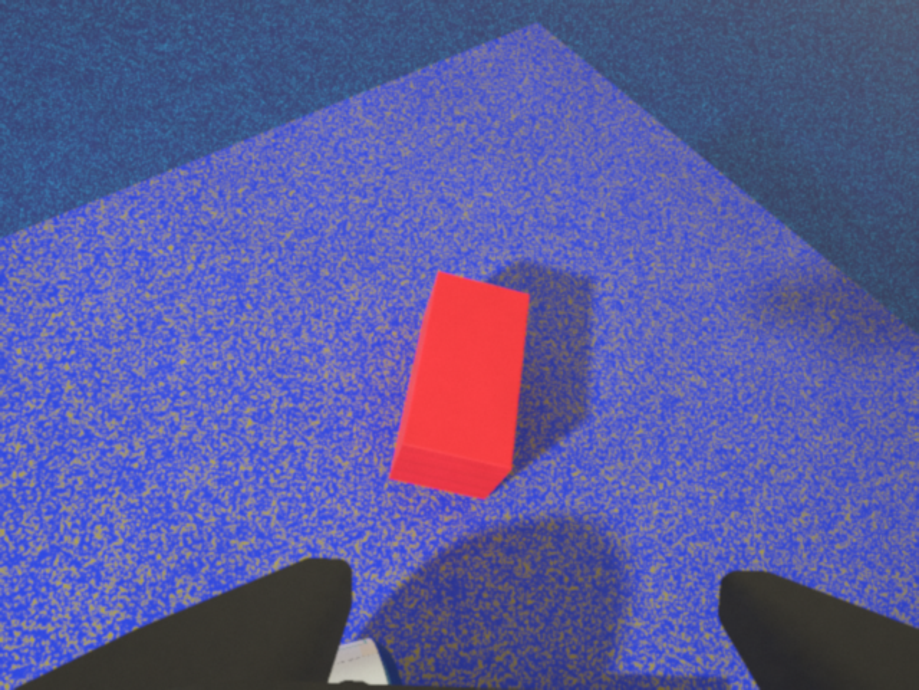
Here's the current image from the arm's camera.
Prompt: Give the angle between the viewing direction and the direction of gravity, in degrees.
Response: 33°

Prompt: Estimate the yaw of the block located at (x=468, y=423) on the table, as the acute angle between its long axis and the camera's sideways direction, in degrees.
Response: 82°

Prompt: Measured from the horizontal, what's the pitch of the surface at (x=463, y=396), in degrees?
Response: 0°

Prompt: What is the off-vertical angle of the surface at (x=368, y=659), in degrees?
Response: 33°

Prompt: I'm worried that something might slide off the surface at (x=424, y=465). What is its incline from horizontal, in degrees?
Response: 90°

